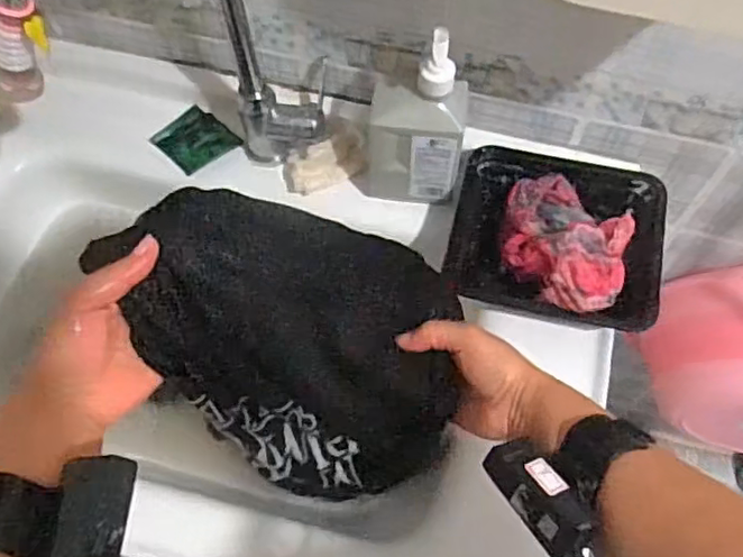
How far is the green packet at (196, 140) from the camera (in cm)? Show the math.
Edges: (150, 139), (243, 143)
True size ≈ 10.5 cm
Size in the image = √((243 − 150)² + (143 − 139)²) = 93 px
Focal length ≈ 670 px
Distance from the camera = focal length × true size / size in the image = 670 × 10.5 / 93 = 75.6 cm
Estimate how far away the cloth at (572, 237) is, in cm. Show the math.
Edges: (562, 175), (563, 309)
True size ≈ 12.5 cm
Size in the image = √((563 − 562)² + (309 − 175)²) = 134 px
Distance from the camera = focal length × true size / size in the image = 670 × 12.5 / 134 = 62.5 cm
